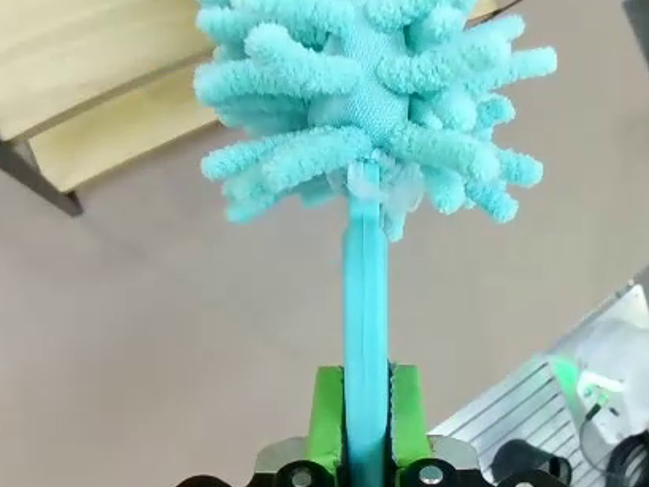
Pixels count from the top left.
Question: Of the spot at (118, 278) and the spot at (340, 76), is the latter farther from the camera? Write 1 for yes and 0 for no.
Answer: 0

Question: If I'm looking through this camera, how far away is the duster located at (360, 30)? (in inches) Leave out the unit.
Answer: 4.3

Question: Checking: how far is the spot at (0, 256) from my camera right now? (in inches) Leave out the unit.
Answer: 19.1

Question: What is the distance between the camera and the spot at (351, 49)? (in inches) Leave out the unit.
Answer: 4.3

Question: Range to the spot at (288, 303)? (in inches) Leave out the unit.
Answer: 22.6

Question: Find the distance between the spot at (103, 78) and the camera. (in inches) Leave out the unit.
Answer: 7.9

